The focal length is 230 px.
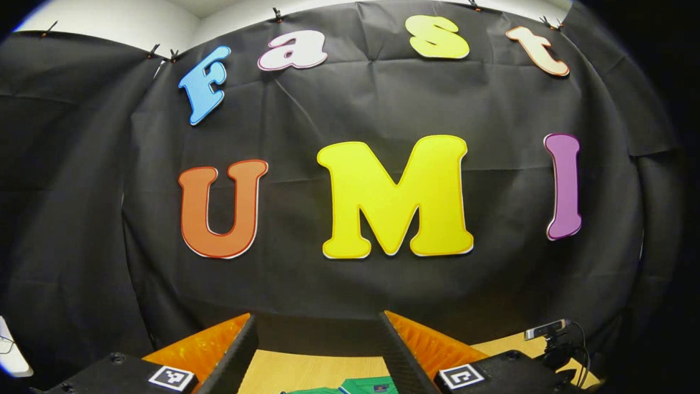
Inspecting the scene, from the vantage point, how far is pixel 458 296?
16.57 inches

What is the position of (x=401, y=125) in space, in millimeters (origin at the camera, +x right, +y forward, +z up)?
(111, 460, 173)

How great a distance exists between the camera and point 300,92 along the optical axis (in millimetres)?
501

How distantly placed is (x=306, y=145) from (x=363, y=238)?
0.26m

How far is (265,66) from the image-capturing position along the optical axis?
51.5 cm

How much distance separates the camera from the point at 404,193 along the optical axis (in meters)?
0.45

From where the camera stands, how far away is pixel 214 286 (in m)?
0.47

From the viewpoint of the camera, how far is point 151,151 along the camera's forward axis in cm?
52.3

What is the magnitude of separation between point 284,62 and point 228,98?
0.630 ft

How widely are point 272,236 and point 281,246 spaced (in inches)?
1.35

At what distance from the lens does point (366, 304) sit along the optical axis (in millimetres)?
441

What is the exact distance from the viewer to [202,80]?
528 millimetres

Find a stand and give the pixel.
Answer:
(551, 341)

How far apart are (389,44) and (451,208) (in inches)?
19.72

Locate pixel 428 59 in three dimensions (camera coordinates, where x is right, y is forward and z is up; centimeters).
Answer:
(21.1, 46.8, 40.3)
